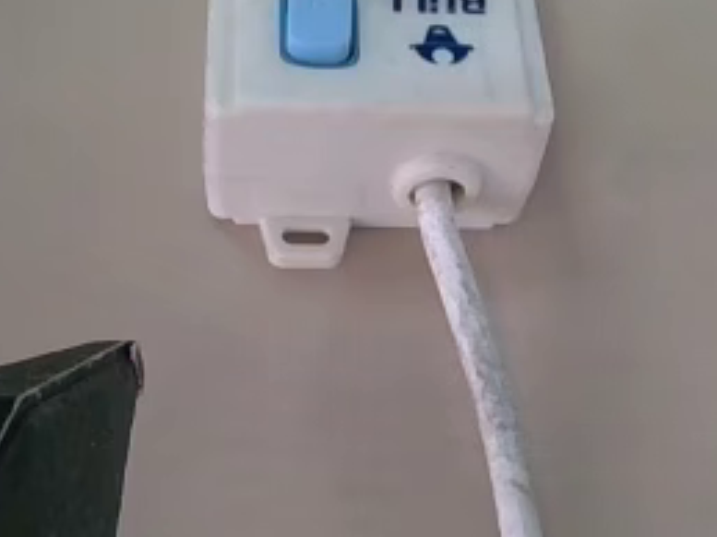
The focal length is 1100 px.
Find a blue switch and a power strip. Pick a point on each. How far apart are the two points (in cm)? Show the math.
Blue switch: pixel (319, 4), depth ~ 18.8 cm
Power strip: pixel (375, 78), depth ~ 18.7 cm
Offset across the image ~ 1.6 cm
Depth offset = 18.8 - 18.7 = 0.1 cm
Straight-line distance = sqrt(offset across the image**2 + depth offset**2) = sqrt(1.6**2 + 0.1**2) = 1.6 cm
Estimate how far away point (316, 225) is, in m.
0.202
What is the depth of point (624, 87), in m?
0.247
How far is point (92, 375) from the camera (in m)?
0.089
